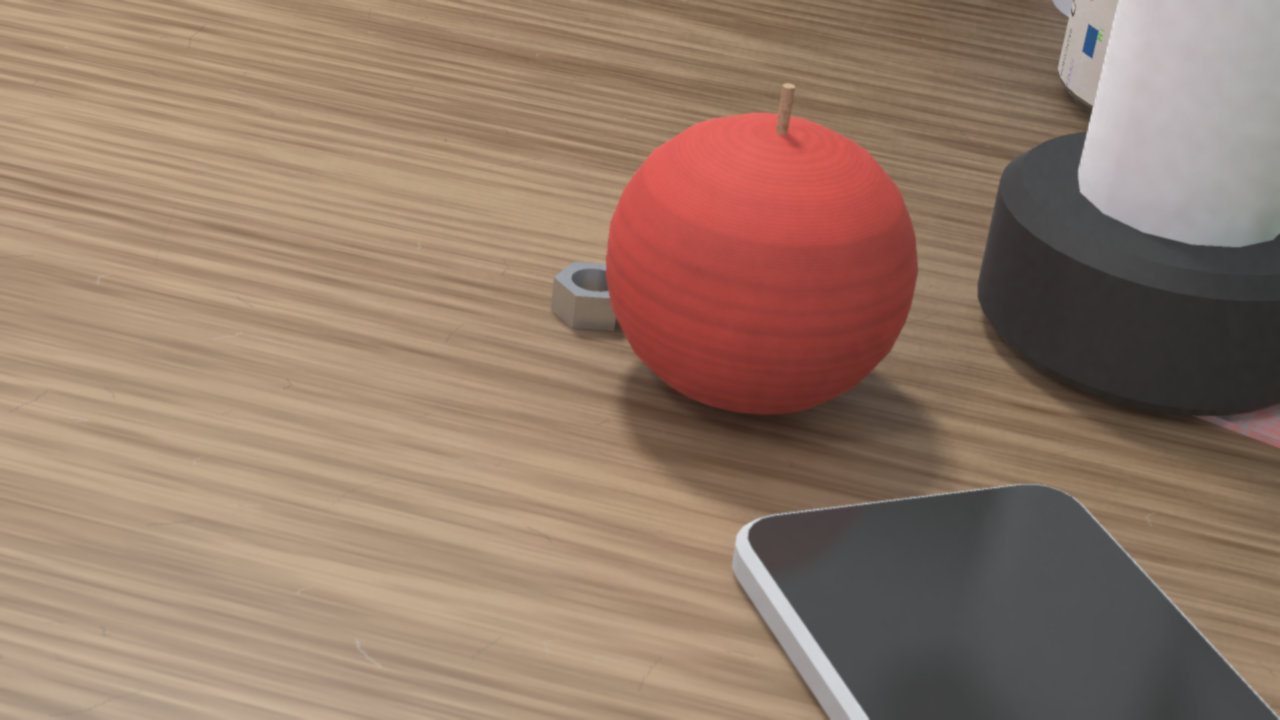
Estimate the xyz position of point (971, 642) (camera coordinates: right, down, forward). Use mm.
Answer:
(58, 50, 376)

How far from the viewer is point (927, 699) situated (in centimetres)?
36.1

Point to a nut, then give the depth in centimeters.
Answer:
[584,297], 47.0 centimeters

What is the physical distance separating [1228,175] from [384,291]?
185 millimetres

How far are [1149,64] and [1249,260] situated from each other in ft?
0.155

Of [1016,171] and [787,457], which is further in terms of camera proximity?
[1016,171]

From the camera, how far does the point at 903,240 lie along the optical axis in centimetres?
43.0

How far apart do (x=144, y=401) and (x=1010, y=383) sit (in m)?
0.187

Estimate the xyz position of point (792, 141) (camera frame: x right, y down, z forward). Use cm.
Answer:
(3.0, -4.4, 42.8)

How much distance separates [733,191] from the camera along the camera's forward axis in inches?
16.45

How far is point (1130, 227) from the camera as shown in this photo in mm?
465

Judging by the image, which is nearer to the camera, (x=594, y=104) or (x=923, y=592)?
(x=923, y=592)

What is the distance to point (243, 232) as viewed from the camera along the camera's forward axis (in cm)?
49.6

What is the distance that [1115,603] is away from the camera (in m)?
0.392

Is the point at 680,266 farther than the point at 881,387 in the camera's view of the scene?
No

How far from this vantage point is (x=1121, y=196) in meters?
0.465

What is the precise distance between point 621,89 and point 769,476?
19.3 centimetres

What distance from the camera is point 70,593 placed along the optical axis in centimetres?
37.3
